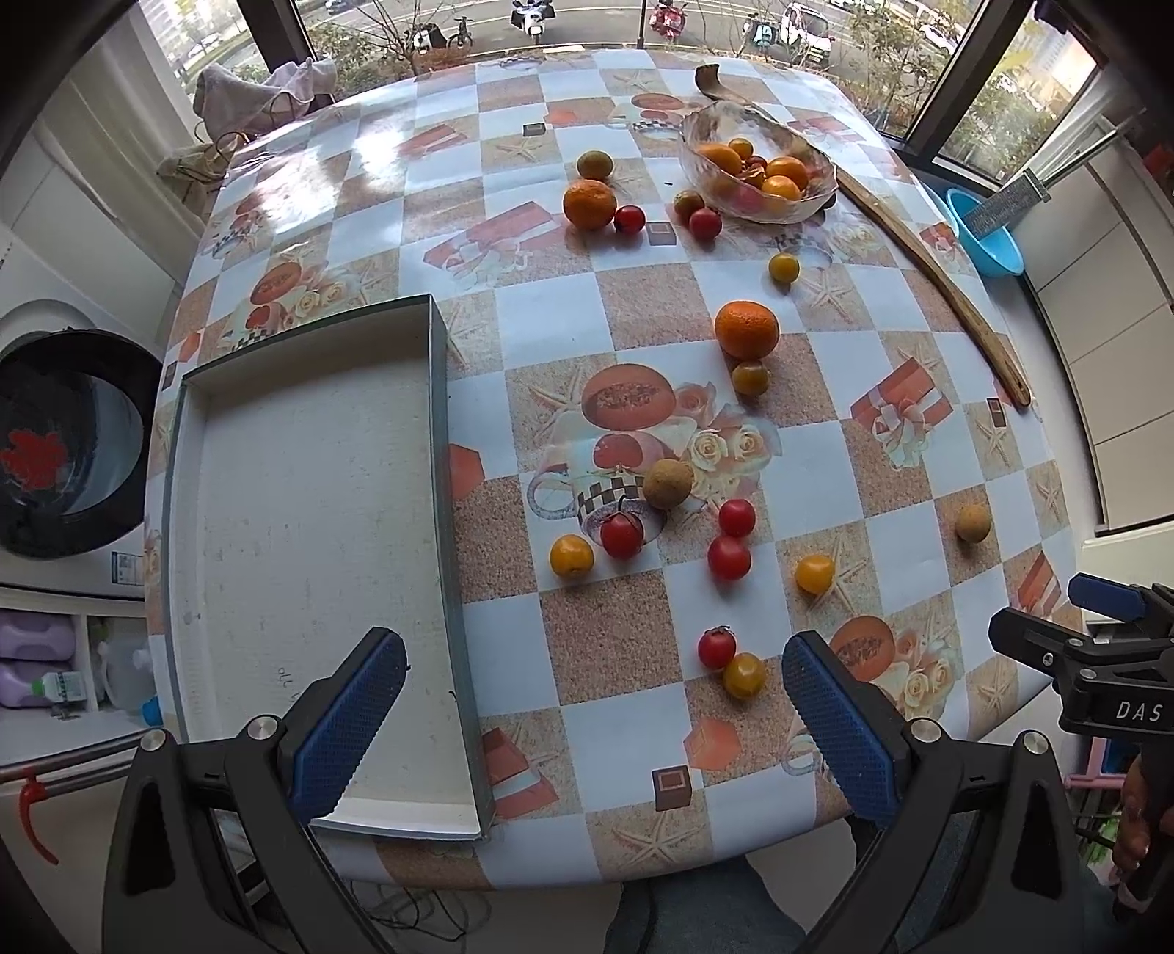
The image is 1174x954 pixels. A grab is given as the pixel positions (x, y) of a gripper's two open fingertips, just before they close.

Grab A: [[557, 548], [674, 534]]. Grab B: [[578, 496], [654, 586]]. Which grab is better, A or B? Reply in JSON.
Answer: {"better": "B", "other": "blocked"}

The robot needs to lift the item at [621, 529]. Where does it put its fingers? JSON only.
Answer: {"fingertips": [[594, 477], [652, 596]]}

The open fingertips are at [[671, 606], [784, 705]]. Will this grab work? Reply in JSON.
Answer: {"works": true}

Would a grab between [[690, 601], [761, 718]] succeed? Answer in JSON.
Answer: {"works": true}

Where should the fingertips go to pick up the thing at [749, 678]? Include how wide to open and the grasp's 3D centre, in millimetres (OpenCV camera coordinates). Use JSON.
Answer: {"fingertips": [[699, 692], [757, 631]], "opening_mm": 44, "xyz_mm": [71, 83, 217]}

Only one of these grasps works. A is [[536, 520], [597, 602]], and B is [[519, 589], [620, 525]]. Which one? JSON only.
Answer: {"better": "A", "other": "blocked"}

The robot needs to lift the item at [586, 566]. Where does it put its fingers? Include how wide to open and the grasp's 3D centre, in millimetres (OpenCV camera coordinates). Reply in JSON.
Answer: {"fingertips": [[571, 516], [573, 597]], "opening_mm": 41, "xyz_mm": [-10, 28, 227]}

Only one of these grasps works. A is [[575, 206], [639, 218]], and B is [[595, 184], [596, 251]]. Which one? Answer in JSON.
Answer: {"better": "B", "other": "too_narrow"}

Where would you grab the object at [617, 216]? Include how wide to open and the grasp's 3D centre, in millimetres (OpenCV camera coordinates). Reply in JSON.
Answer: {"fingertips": [[553, 214], [655, 216]], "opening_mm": 72, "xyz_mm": [9, -200, 270]}

